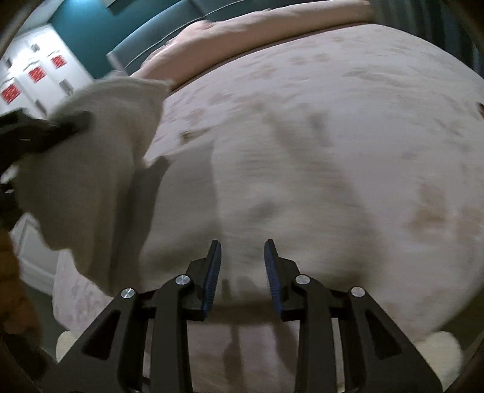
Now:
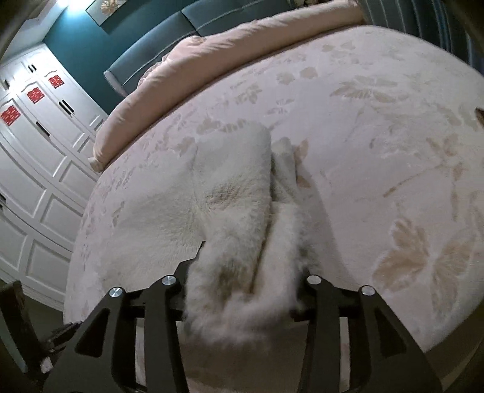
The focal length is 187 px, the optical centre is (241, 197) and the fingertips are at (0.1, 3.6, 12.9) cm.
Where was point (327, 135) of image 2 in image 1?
[343, 108]
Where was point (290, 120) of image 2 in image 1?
[306, 93]
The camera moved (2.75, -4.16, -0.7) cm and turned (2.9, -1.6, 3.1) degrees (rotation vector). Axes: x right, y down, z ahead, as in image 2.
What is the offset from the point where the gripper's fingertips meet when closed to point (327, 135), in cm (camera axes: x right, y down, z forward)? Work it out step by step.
Same point in image 1: (343, 108)
Lens distortion: too large to triangulate
Depth ≈ 22.5 cm
Right of the camera ≈ 11.7 cm
Down from the camera ≈ -8.3 cm
From the fingertips = (right, down, depth) - fingertips = (11.7, -8.3, 22.5) - (0.1, 3.6, 12.9) = (11.6, -11.9, 9.6) cm
Would the fingertips close on that exact spot? no
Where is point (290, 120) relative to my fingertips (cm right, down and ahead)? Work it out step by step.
Same point in image 1: (306, 93)
Lens distortion: too large to triangulate
Depth ≈ 28.1 cm
Right of the camera ≈ 8.0 cm
Down from the camera ≈ -12.7 cm
From the fingertips = (right, down, depth) - fingertips = (8.0, -12.7, 28.1) - (0.1, 3.6, 12.9) = (7.9, -16.3, 15.2) cm
Would the fingertips close on that exact spot? no
